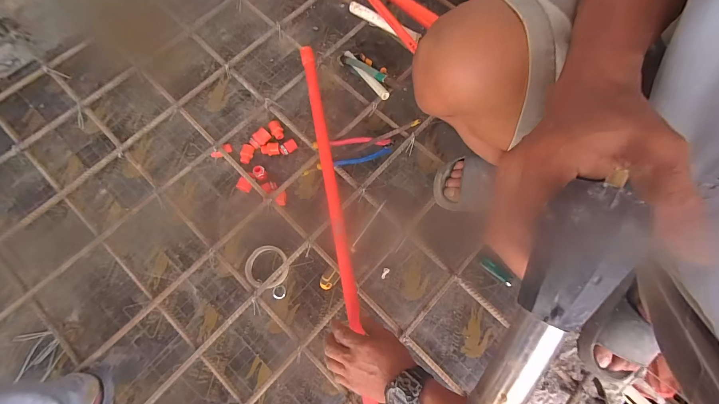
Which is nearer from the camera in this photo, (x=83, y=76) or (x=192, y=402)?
(x=192, y=402)

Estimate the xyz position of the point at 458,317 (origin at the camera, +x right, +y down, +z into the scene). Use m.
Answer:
(0.213, 0.249, 0.665)

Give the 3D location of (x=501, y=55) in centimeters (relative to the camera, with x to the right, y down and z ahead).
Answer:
(12.4, -12.8, 26.9)

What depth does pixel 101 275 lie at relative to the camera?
2.196 feet

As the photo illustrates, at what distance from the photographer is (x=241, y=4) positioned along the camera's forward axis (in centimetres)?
83.0

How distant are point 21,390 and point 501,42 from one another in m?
0.729

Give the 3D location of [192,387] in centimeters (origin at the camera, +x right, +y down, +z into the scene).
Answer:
(-33.4, 37.2, 61.7)

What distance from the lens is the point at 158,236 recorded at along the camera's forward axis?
71.1 centimetres

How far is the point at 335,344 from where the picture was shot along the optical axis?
0.482 metres

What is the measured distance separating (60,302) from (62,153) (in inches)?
13.79

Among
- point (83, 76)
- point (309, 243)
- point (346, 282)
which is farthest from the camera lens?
point (83, 76)

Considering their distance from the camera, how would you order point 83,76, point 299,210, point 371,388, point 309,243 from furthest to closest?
1. point 83,76
2. point 299,210
3. point 309,243
4. point 371,388

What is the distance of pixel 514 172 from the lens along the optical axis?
192mm

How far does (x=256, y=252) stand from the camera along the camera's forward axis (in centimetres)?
67.4

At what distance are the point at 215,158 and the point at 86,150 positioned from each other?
0.299 m

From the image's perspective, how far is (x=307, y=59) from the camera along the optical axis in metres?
0.702

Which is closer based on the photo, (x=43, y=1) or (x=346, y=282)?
(x=346, y=282)

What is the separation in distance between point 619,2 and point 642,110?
0.403ft

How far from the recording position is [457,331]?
658 millimetres

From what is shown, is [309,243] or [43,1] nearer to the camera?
[309,243]

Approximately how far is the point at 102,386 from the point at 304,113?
67.8 centimetres

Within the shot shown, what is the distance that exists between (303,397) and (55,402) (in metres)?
0.385

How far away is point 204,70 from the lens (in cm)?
80.4
